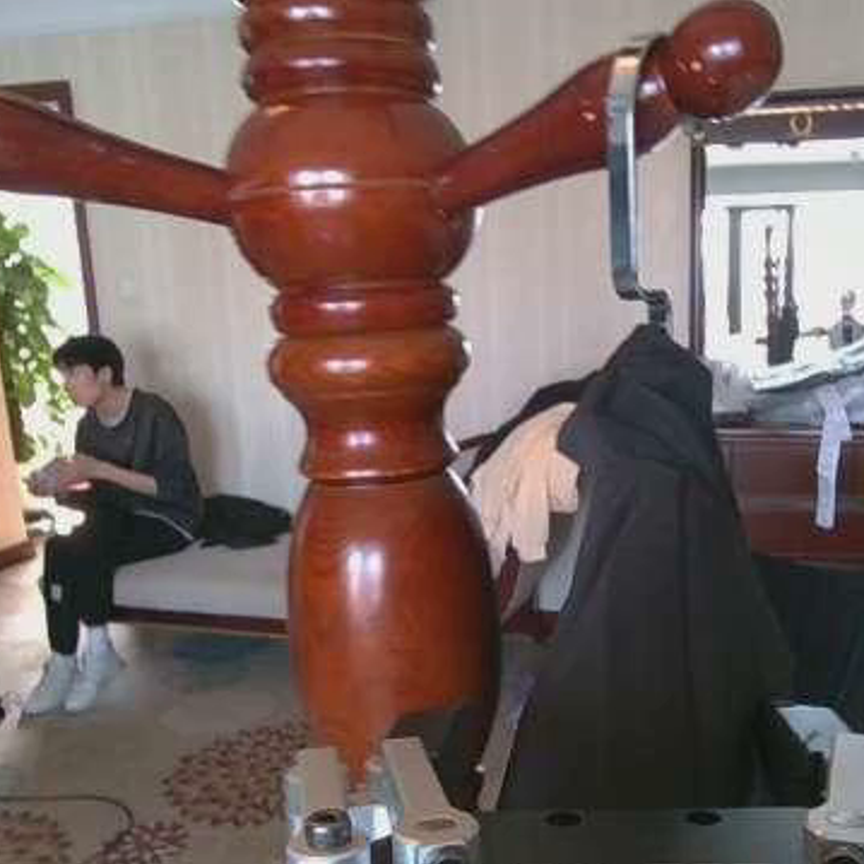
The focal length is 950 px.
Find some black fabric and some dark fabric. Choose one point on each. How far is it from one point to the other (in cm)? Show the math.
Black fabric: pixel (234, 521), depth ≈ 368.1 cm
Dark fabric: pixel (116, 535), depth ≈ 321.5 cm
Gap in the image plane ≈ 24.7 cm
Depth gap = 368.1 - 321.5 = 46.6 cm
Distance = √(gap in the image plane² + depth gap²) = √(24.7² + 46.6²) = 52.7 cm
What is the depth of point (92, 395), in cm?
320.6
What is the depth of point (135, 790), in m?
2.576
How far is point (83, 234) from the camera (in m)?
3.810
